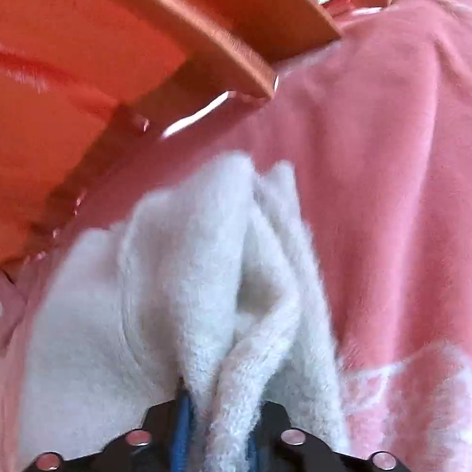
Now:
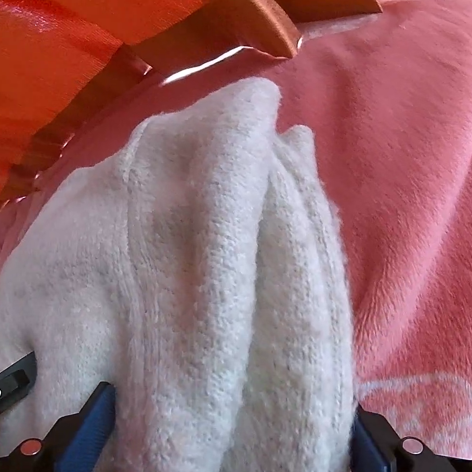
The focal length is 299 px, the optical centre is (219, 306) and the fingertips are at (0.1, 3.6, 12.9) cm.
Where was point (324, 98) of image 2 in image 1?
[300, 131]
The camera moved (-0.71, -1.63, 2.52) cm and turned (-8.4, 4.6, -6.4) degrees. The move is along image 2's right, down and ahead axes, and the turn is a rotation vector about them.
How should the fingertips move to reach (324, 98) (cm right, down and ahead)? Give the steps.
In image 1: (300, 131)
Lens distortion: too large to triangulate
Estimated depth ≈ 16.4 cm
Right of the camera ≈ 7.4 cm
Down from the camera ≈ -14.7 cm
Offset = (right, down, depth) − fingertips = (7.4, -14.7, 16.4) − (0.1, 3.6, 12.9) = (7.3, -18.3, 3.5) cm
Would closing now pinch that exact spot? no
